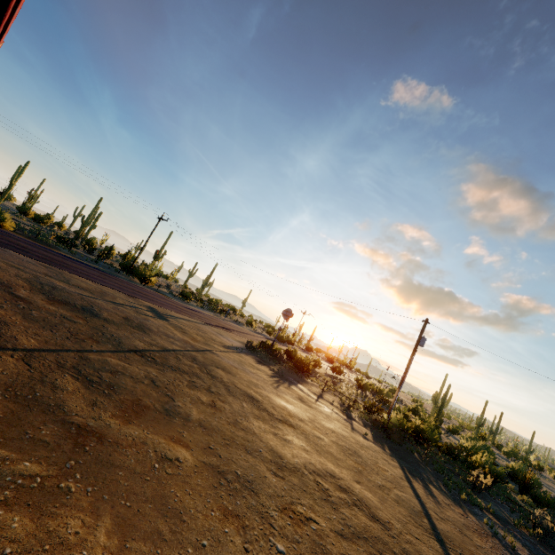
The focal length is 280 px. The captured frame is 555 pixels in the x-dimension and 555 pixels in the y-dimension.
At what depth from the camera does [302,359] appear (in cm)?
2595

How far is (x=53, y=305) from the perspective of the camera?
1048cm

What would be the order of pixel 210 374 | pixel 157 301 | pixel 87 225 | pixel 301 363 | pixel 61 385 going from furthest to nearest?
1. pixel 87 225
2. pixel 301 363
3. pixel 157 301
4. pixel 210 374
5. pixel 61 385

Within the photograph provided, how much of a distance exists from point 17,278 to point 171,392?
8.28m

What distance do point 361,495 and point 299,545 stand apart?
3857mm

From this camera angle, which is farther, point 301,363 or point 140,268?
point 140,268

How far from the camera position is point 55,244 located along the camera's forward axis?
25.8m

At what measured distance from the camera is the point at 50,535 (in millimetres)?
3128

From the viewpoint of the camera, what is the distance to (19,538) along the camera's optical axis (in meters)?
2.94

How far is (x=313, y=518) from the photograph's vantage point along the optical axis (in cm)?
585

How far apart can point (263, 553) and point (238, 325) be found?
40888mm

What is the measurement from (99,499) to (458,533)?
1067cm

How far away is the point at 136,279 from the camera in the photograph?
33.3 meters

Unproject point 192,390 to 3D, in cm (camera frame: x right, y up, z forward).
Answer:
(-277, -368, 920)

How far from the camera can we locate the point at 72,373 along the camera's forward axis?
6.65 m

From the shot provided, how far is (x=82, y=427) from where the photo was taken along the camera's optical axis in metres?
5.04

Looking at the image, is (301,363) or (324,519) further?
(301,363)

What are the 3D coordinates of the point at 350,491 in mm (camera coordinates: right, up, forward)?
(1980, -5848, 7755)

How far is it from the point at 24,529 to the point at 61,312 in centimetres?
888

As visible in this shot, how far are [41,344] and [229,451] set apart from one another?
5522mm

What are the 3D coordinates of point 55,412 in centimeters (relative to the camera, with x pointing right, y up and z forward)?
(-402, -245, 511)

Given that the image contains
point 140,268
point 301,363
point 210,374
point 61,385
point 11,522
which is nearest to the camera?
point 11,522

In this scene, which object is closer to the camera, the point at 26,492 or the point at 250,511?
the point at 26,492
